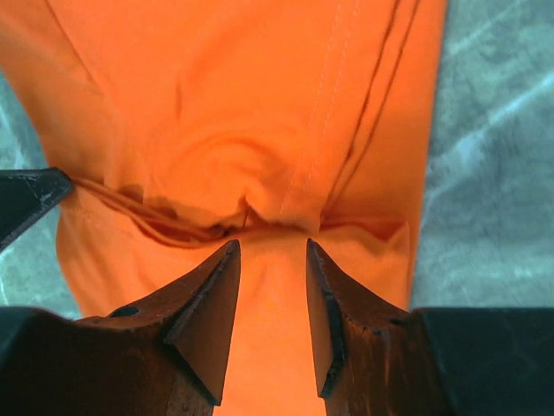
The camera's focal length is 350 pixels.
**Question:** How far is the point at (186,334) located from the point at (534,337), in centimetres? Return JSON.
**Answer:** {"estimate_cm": 6.3}

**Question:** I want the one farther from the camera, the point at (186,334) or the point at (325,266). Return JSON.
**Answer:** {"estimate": "point at (325,266)"}

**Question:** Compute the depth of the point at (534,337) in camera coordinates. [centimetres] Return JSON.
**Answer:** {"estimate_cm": 3.2}

